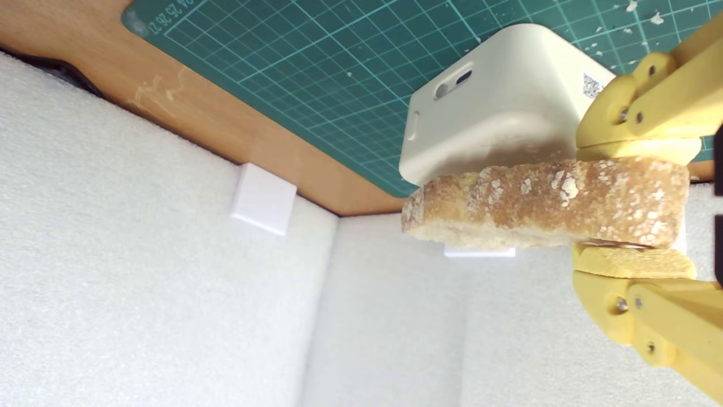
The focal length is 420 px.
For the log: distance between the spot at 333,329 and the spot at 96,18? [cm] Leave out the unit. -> 39.6
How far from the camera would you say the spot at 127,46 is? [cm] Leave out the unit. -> 30.6
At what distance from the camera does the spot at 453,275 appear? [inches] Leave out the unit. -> 17.5
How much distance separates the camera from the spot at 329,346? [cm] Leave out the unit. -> 51.8
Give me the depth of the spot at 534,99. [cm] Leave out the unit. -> 20.4
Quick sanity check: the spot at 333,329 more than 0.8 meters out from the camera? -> no
